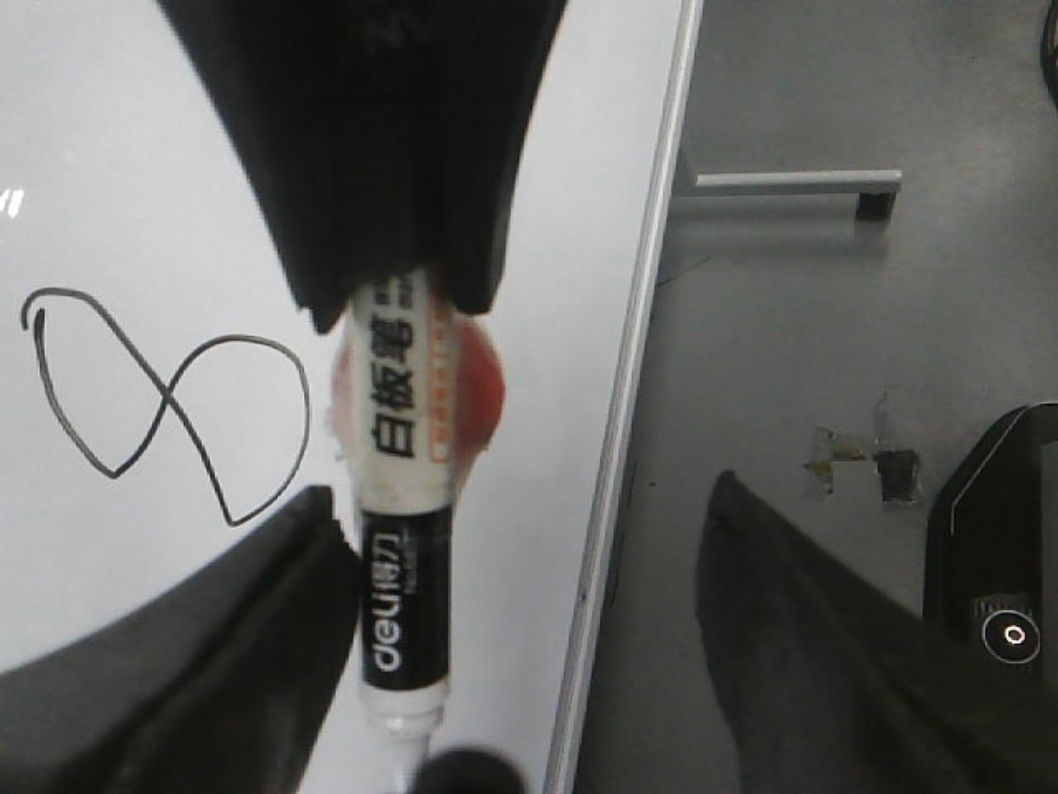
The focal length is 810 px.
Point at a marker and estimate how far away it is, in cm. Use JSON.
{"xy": [402, 331], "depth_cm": 11.6}
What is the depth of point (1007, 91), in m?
1.256
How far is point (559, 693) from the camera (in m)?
0.422
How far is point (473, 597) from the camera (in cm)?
39.8
